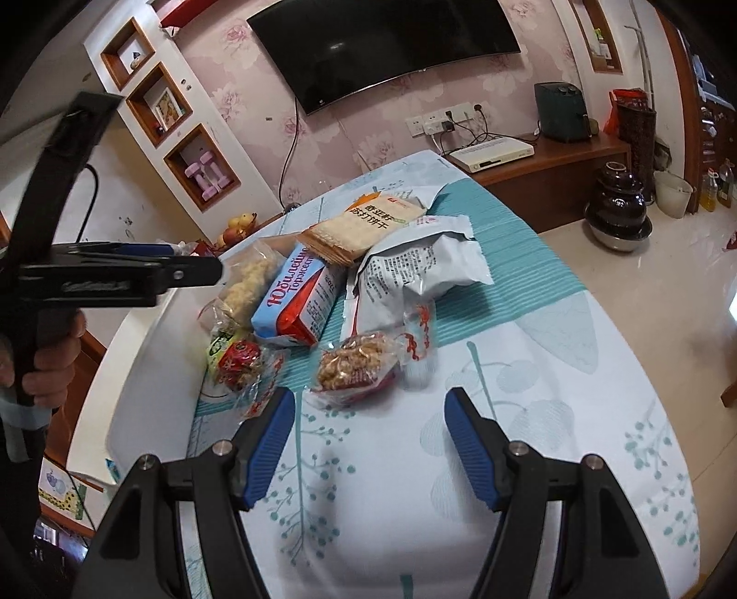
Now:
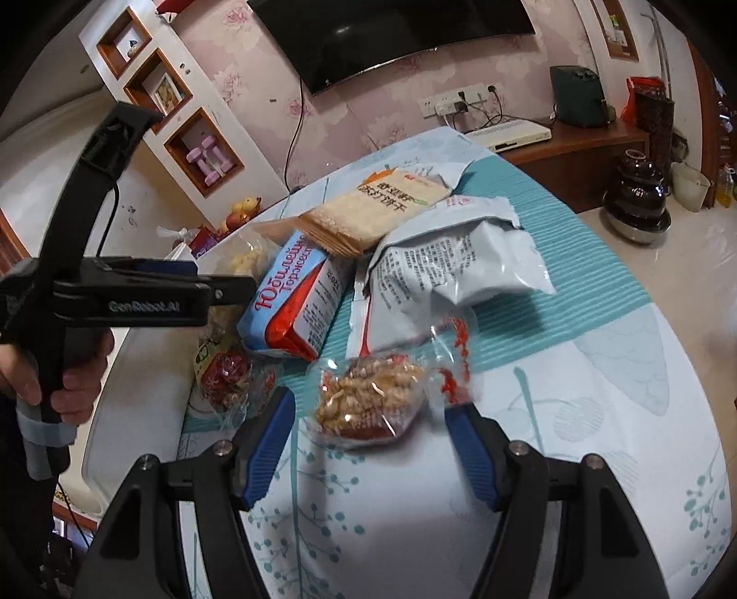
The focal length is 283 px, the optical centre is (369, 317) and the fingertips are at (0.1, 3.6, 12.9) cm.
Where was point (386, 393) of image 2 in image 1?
[369, 355]
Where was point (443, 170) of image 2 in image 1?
[420, 193]
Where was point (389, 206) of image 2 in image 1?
[374, 225]
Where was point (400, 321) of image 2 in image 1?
[381, 311]
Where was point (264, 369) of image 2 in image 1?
[274, 354]
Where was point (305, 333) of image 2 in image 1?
[308, 323]
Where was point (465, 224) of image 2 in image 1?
[429, 237]
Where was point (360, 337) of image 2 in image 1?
[351, 324]
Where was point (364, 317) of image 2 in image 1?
[354, 310]
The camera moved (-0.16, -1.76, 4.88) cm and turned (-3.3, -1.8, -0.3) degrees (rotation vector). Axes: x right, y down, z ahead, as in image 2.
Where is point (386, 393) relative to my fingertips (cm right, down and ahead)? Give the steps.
Match in image 1: (369, 355)
Lens distortion: small
Without the rotation = (369, 355) rotated by (3.3, 1.8, 0.3) degrees = (378, 339)
Disparity in y = 339 - 393 = -54 px
Pixels from centre = 339 - 317 = 22 px
Depth = (focal length · move down - pixels from centre · move ahead) / disparity = (283 · (-1.76) - 22 · 4.88) / (-54) = (-498.08 - 107.36) / (-54) = -605.44 / (-54) = 11.2 cm
Right of the camera = (x - centre x) · depth / focal length = (386 - 369) · 11.2 / 283 = 0.7 cm
Down from the camera = (y - centre y) · depth / focal length = (393 - 317) · 11.2 / 283 = 3.0 cm
From the fingertips = (right, down, depth) - fingertips = (0.7, 3.0, 11.2) - (0.1, 3.6, 12.9) = (0.6, -0.6, -1.7) cm
Between the fingers? yes
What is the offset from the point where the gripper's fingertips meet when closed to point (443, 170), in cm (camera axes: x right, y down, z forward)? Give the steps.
Match in image 1: (420, 193)
Lens distortion: too large to triangulate
Depth by eye ≈ 23.1 cm
Right of the camera ≈ 6.9 cm
Down from the camera ≈ -13.7 cm
From the fingertips = (right, down, depth) - fingertips = (6.9, -13.7, 23.1) - (0.1, 3.6, 12.9) = (6.8, -17.3, 10.2) cm
Between the fingers? no
